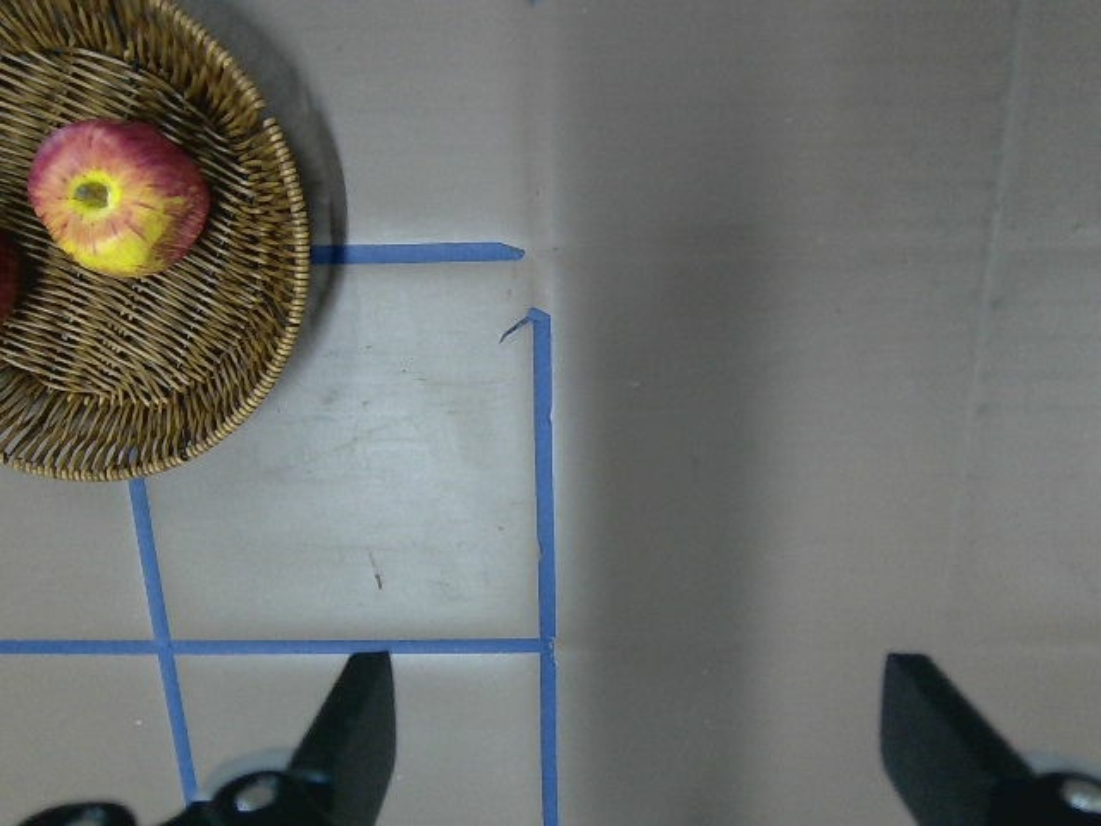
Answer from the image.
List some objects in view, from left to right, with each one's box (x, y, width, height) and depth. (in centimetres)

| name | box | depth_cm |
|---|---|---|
| brown wicker basket | [0, 0, 310, 480] | 44.2 |
| red yellow apple | [0, 232, 21, 90] | 41.4 |
| red yellow apple | [28, 119, 182, 158] | 36.8 |

